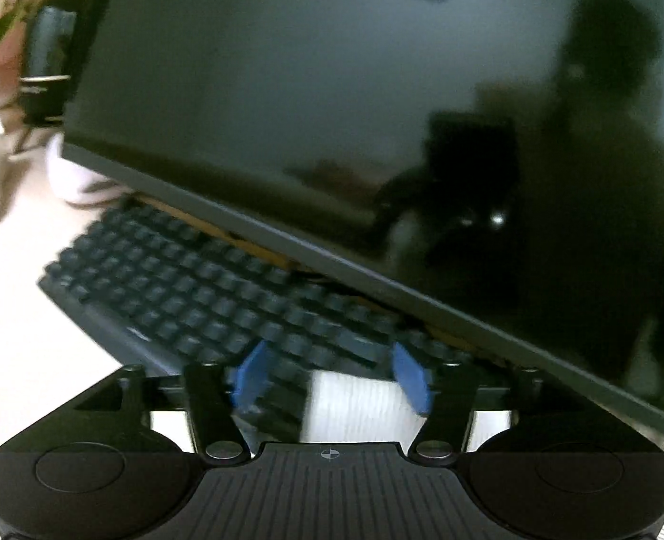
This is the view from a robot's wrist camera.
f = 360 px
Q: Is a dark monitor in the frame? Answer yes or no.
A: Yes.
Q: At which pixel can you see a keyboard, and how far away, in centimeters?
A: (213, 298), 23.1 cm
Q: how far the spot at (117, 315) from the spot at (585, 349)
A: Approximately 30.3 cm.
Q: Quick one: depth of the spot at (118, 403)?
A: Approximately 7.7 cm.
